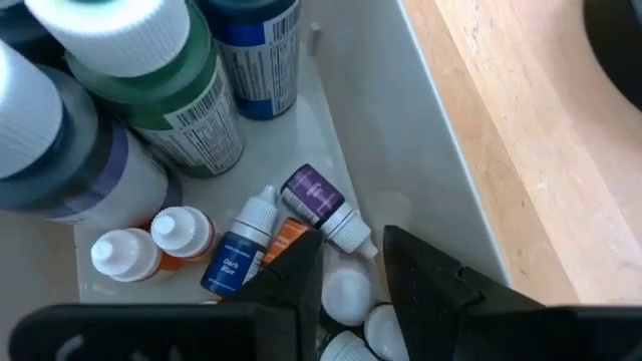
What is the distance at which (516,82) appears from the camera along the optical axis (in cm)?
18.3

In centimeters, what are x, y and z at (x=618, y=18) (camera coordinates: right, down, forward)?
(16.4, -9.1, 18.0)

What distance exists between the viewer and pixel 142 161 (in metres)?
0.106

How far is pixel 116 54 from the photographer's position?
0.226 feet

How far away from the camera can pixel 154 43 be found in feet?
0.233

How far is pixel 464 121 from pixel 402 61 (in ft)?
0.302

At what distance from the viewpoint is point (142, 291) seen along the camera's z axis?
0.137m

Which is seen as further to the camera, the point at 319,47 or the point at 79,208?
the point at 319,47

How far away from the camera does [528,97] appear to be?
0.596ft

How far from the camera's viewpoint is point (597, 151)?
0.178m

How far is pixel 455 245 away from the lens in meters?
0.090

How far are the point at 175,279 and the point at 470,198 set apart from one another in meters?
0.122

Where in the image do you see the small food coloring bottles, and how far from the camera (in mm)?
(318,198), 127 mm

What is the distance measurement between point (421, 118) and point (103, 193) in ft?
0.304

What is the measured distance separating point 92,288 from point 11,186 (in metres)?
0.080

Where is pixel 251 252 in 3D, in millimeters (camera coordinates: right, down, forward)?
(-26, 26, 122)

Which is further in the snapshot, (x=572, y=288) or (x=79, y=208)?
(x=572, y=288)

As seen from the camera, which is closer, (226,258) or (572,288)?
(226,258)
